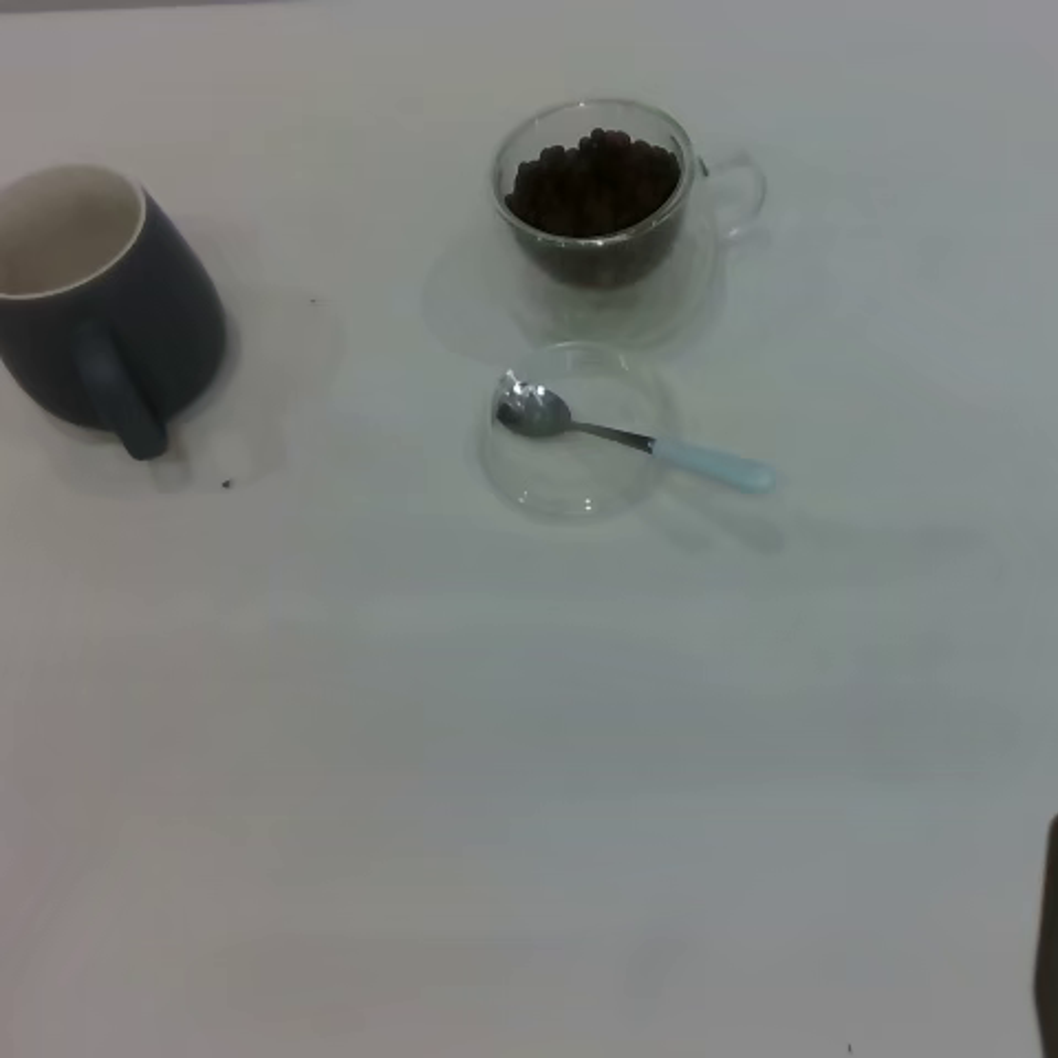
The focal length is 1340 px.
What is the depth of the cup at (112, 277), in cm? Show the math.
True size: about 11.3 cm
Endpoints: (112, 173), (112, 430)
Size in the image = 430 - 173 = 257 px
Depth = focal length * true size / size in the image = 1340 * 11.3 / 257 = 58.9 cm
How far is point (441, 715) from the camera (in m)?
0.515
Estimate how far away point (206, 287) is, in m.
0.593
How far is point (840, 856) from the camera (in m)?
0.477
